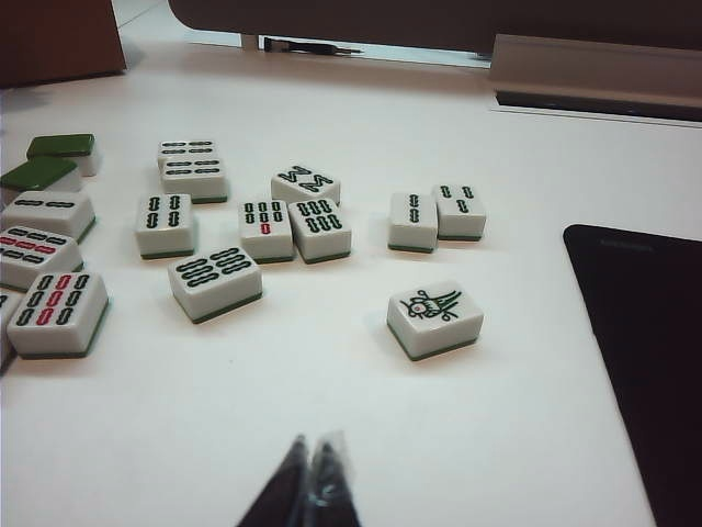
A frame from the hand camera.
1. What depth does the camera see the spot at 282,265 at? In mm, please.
It's 326 mm away.
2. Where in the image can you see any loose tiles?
215,283
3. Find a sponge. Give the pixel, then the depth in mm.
I'd need a view that shows the sponge, and this one doesn't.
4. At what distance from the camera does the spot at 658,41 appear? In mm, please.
Approximately 641 mm.
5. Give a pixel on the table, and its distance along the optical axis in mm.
361,427, 235 mm
